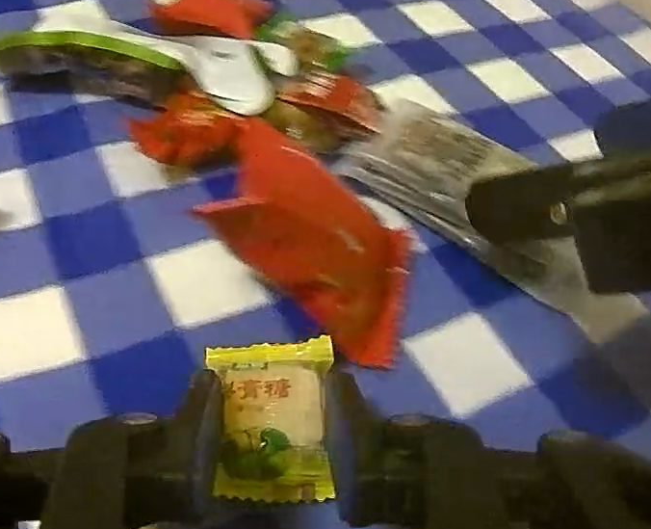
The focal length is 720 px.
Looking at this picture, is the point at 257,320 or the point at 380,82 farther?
the point at 380,82

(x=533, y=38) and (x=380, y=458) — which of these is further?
(x=533, y=38)

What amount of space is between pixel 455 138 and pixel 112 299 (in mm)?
122

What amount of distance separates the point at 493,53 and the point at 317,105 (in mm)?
130

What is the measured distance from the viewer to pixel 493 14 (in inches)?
13.70

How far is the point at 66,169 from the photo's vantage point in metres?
0.232

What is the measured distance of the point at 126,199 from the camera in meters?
0.227

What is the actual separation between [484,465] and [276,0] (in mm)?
287

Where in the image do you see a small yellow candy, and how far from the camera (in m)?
(272, 431), 0.147 m

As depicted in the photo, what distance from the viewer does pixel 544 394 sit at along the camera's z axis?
0.197 meters

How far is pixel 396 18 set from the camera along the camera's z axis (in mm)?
330

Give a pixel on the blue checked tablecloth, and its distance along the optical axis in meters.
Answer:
(65, 316), 0.192 meters

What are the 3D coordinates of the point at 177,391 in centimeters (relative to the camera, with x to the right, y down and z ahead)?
(-3.8, 3.3, 18.3)

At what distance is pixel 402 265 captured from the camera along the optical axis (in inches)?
8.49

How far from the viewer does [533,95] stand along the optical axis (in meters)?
0.301

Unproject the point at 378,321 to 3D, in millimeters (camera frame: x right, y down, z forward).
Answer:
(15, 16, 202)

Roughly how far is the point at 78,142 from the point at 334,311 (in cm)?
11.5

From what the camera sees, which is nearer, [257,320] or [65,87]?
[257,320]

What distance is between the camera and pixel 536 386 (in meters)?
0.198
